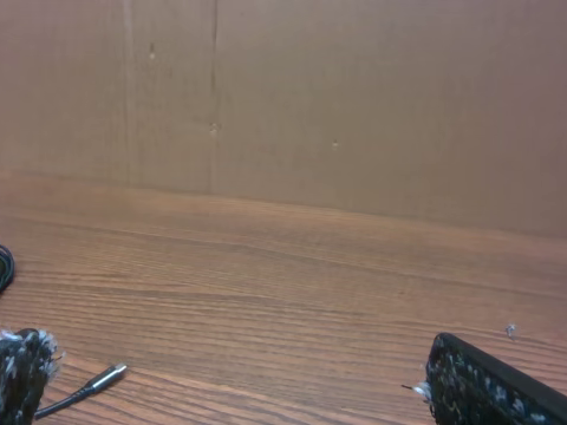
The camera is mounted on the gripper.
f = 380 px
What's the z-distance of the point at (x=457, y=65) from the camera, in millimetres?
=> It's roughly 541 millimetres from the lens.
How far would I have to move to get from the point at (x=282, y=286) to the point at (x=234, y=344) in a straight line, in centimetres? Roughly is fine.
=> Approximately 10 centimetres.
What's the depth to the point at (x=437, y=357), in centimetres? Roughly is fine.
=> That's 10 centimetres.
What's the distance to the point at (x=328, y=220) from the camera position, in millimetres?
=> Depth: 601 millimetres.
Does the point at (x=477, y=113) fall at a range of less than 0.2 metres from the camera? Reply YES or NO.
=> NO
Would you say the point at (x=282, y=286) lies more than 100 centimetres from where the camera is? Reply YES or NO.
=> NO
